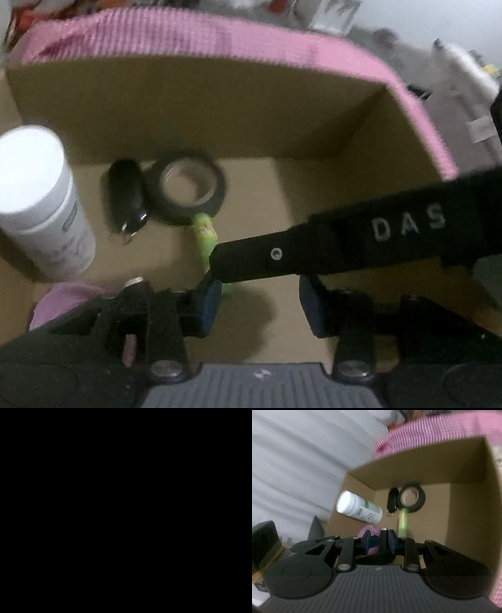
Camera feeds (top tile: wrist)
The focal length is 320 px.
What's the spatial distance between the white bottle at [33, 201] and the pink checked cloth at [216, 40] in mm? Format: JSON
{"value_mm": 336}
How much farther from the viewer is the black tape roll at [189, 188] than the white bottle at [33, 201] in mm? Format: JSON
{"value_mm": 143}
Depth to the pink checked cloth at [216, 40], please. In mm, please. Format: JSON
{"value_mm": 376}
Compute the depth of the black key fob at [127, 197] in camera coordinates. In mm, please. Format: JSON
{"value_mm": 236}
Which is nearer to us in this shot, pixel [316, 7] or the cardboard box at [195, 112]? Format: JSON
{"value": "cardboard box at [195, 112]"}
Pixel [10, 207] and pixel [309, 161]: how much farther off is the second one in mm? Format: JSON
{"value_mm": 211}
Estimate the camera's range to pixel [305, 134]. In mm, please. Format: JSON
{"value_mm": 291}
